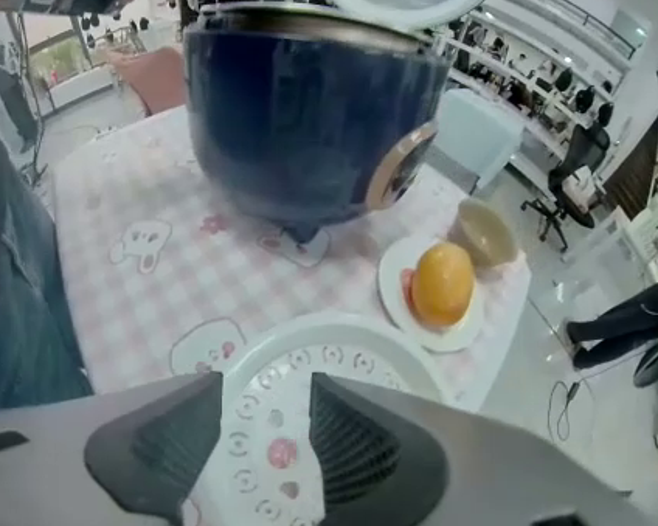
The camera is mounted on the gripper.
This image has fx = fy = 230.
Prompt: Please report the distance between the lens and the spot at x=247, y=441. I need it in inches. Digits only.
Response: 6.9

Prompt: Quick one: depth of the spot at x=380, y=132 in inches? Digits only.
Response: 7.0

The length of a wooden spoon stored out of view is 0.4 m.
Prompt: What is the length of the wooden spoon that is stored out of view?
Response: 0.4 m

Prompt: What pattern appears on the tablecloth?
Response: Pink and white checks with cartoon rabbits

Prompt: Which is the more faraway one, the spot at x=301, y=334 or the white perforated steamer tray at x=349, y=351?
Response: white perforated steamer tray at x=349, y=351

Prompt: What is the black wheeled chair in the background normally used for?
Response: It is normally used for sitting, typically at a desk.

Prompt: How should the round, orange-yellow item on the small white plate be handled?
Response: It should be grasped gently so that it is not crushed or knocked off the plate.

